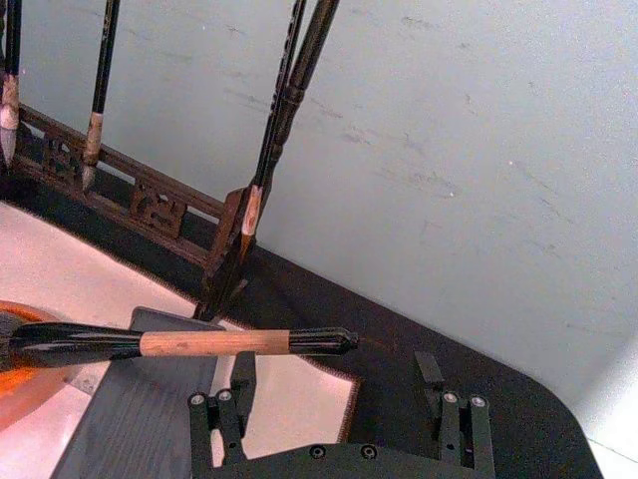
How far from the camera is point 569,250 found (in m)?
0.40

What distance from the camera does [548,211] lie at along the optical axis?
15.40 inches

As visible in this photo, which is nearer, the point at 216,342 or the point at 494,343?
the point at 216,342

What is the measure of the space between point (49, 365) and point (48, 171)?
199 millimetres

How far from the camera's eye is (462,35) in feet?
1.18

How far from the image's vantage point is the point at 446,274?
0.44 metres

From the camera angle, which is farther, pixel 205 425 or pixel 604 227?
pixel 604 227

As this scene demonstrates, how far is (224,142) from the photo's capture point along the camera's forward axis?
461 mm

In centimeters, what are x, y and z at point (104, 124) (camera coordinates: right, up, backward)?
(-27.1, 14.8, -49.7)

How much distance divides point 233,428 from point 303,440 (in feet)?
0.56

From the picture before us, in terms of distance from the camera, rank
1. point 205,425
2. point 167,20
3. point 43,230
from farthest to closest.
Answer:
point 167,20, point 43,230, point 205,425

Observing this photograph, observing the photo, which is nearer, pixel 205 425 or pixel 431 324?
pixel 205 425

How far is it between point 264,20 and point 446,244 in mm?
305

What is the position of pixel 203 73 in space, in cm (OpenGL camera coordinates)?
(-12.7, 18.8, -44.0)

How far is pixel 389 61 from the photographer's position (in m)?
0.38

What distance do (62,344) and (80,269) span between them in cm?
14.6

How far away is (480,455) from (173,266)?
32.9 centimetres

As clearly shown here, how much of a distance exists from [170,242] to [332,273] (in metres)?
0.21

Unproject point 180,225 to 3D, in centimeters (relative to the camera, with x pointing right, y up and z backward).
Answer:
(-11.2, 1.2, -32.4)

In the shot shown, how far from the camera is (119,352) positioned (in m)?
0.21

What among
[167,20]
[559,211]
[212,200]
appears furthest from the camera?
[167,20]

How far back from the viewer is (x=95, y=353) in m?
0.21

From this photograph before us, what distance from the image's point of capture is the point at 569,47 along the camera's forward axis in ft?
1.12
